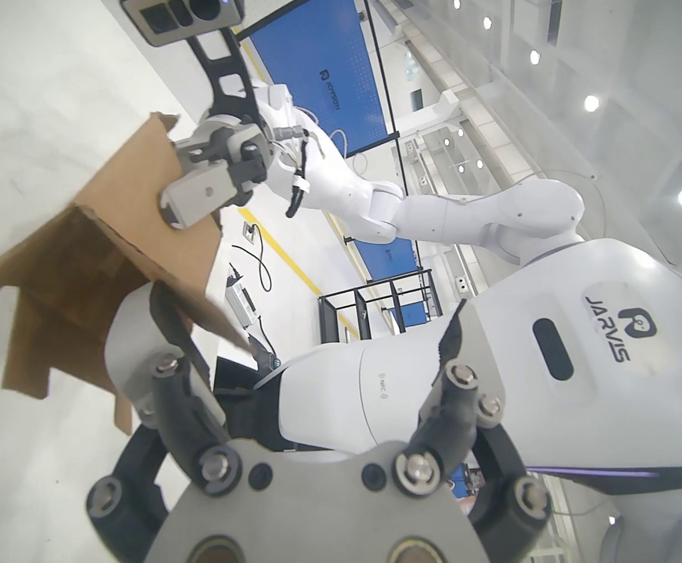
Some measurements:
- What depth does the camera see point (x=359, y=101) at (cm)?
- 273.9 centimetres
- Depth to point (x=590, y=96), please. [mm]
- 3351 millimetres
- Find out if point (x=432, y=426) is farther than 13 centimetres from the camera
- no
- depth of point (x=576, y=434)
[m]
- 0.264 metres
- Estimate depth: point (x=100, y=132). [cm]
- 29.8 centimetres
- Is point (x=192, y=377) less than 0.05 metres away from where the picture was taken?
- no
